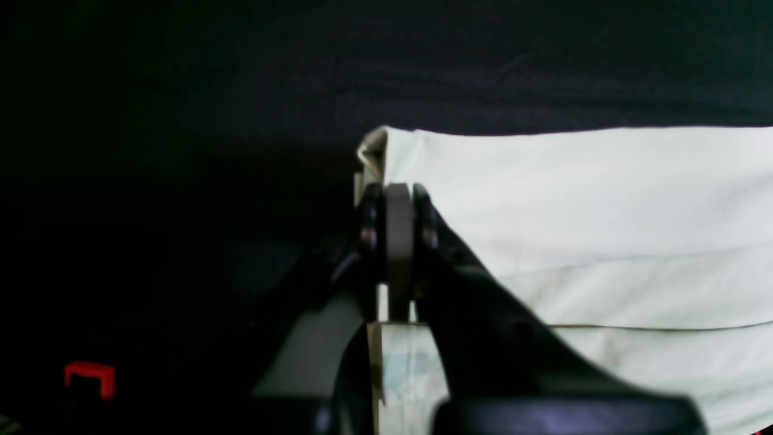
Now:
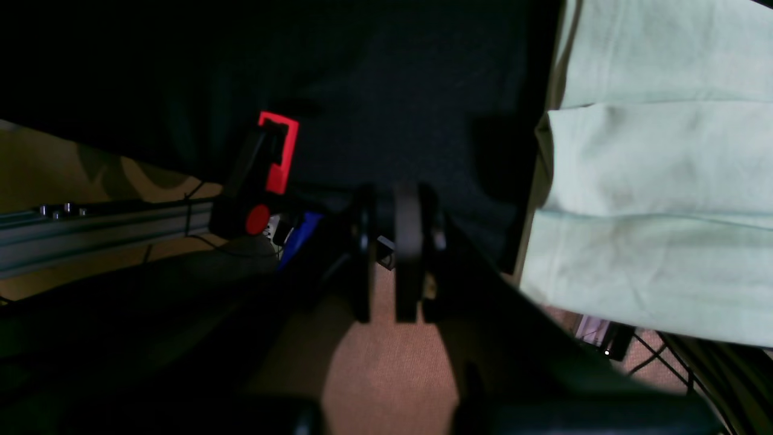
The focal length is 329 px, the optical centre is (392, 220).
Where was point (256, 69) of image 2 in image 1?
[51, 316]
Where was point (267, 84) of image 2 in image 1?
[68, 332]
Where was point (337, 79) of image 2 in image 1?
[154, 320]
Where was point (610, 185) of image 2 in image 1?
[431, 392]
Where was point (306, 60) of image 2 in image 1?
[113, 304]
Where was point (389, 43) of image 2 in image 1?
[204, 283]
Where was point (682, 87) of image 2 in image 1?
hidden
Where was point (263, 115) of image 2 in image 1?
[69, 369]
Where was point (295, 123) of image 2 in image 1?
[111, 372]
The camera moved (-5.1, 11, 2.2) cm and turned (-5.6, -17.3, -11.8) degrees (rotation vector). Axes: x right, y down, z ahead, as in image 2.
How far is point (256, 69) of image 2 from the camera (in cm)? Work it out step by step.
In image 1: (51, 316)
Lens distortion: small
Without the rotation = (51, 316) rotated by (5.6, 17.3, 11.8) degrees = (208, 219)
Parallax in y = 219 - 69 = 150 px
Pixels from centre = 219 - 220 = -1 px
Depth = (focal length * move down - pixels from centre * move ahead) / parallax = (329 * 11 - (-1) * 2.2) / 150 = (3619 - (-2.2)) / 150 = 3621.2 / 150 = 24.1 cm
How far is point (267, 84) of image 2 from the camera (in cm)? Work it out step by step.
In image 1: (68, 332)
Lens distortion: small
Without the rotation = (68, 332) rotated by (5.6, 17.3, 11.8) degrees = (217, 234)
Parallax in y = 234 - 84 = 150 px
Pixels from centre = 234 - 220 = 14 px
Depth = (focal length * move down - pixels from centre * move ahead) / parallax = (329 * 11 - 14 * 2.2) / 150 = (3619 - 30.8) / 150 = 3588.2 / 150 = 23.9 cm
